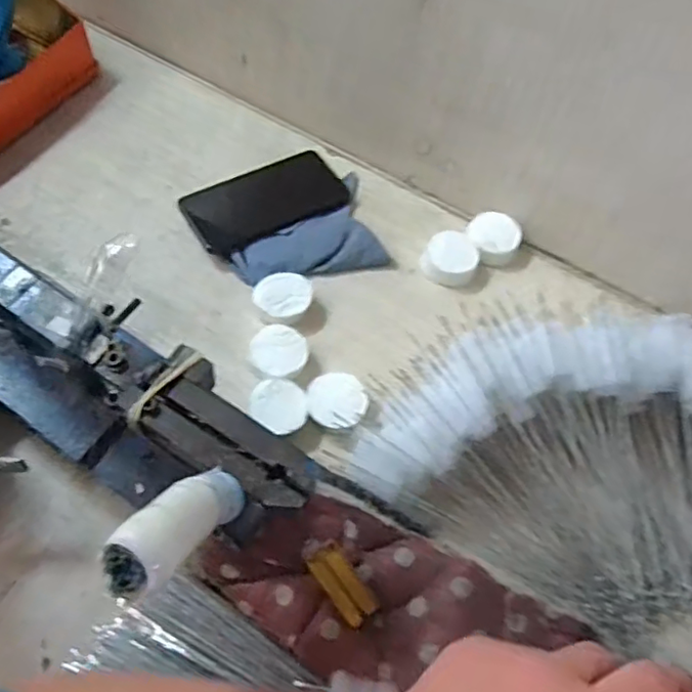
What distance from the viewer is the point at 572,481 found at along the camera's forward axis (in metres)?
0.480

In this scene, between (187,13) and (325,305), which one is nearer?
(325,305)

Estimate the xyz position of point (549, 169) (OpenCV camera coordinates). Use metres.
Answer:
(0.176, -0.158, 0.555)

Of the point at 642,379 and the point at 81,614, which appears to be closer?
the point at 81,614

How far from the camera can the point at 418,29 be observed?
0.515 meters

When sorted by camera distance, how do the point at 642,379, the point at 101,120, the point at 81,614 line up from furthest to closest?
the point at 101,120 > the point at 642,379 > the point at 81,614

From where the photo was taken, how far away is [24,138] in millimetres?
604

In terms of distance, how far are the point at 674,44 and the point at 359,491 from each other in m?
0.375

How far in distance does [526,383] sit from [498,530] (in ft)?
0.361

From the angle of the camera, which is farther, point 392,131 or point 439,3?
point 392,131

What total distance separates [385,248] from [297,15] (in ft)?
0.792

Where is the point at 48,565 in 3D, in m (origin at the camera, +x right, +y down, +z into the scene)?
(-0.216, 0.157, 0.438)

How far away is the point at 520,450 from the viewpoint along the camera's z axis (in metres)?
0.477

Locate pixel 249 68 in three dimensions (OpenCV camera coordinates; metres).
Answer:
(-0.106, -0.302, 0.640)

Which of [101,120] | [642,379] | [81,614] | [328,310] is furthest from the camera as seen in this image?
[101,120]

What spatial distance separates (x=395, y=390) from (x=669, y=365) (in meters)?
0.202

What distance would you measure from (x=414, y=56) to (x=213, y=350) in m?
0.312

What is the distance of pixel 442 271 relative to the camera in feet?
1.897

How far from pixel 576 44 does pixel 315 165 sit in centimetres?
26.7

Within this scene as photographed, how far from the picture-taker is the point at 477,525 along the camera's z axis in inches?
18.76

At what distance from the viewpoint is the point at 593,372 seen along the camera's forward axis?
0.469 m

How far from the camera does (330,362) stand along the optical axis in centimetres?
53.9

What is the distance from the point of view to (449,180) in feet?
2.011
